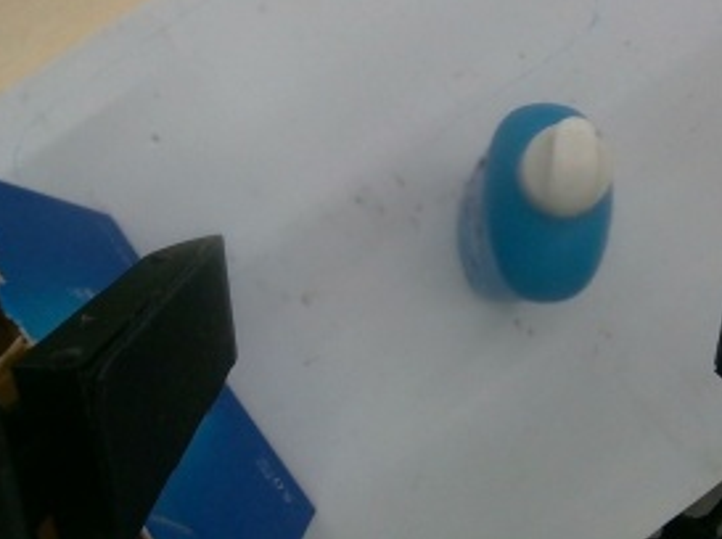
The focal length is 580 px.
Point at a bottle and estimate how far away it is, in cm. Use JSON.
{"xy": [543, 204], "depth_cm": 20.9}
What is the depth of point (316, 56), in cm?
40.9
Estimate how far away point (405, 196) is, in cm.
39.9
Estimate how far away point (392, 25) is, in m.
0.41
